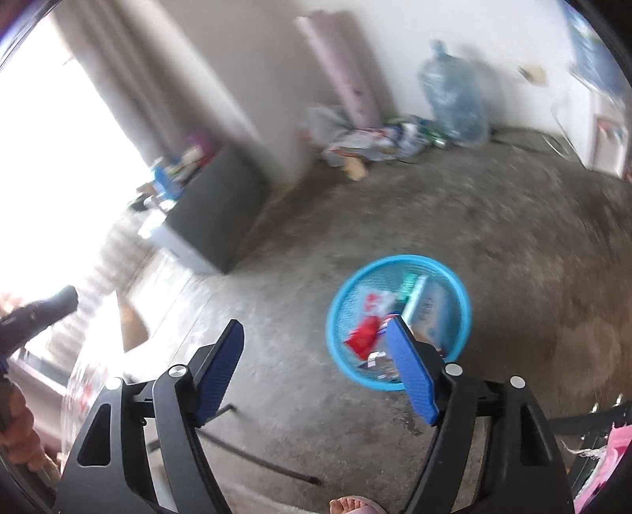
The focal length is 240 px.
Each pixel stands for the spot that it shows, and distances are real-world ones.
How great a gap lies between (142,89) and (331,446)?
1.729m

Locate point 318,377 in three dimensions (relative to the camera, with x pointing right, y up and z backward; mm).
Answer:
(15, -310, -598)

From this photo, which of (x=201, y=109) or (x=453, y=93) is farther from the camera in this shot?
(x=201, y=109)

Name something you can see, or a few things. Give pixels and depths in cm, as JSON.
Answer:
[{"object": "blue basket", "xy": [466, 316], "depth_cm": 31.8}, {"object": "white box", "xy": [429, 308], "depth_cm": 33.8}]

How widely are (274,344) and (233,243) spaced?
23.48 inches

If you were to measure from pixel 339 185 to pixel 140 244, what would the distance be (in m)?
2.002

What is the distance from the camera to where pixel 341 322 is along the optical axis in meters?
0.444

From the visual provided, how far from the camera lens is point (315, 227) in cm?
96.8

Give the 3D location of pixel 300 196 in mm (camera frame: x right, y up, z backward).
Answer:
(-62, 318, -1170)

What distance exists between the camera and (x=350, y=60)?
0.889m

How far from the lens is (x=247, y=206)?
121.9 cm

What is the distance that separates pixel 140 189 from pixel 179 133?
661 mm

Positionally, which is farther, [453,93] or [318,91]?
[318,91]

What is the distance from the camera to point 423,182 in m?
0.825

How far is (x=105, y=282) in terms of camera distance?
171.2cm

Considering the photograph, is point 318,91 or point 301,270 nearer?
point 301,270

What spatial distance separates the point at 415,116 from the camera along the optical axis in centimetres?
106.3

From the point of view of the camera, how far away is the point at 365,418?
0.475m
